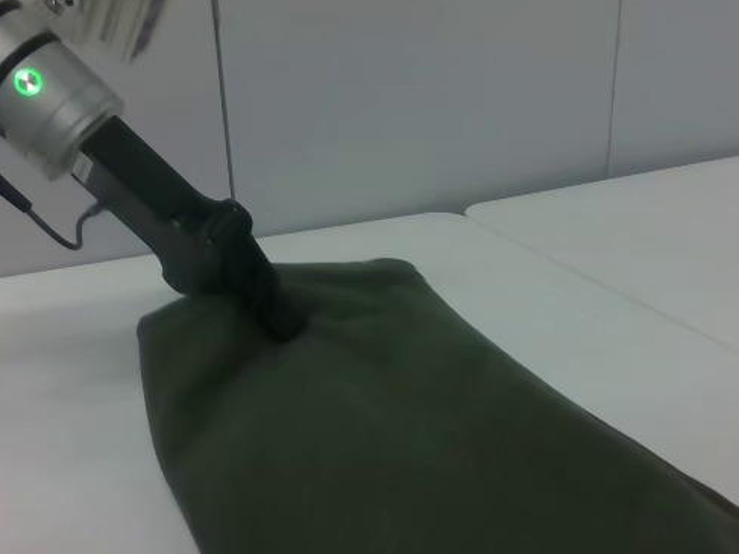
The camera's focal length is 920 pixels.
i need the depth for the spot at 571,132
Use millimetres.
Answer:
911
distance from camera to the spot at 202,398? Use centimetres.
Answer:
50.3
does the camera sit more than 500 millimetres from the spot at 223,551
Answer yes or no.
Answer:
no
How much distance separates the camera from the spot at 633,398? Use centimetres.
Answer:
50.4
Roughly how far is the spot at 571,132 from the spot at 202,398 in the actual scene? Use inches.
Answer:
21.3
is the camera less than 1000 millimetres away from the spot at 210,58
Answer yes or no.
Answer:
yes
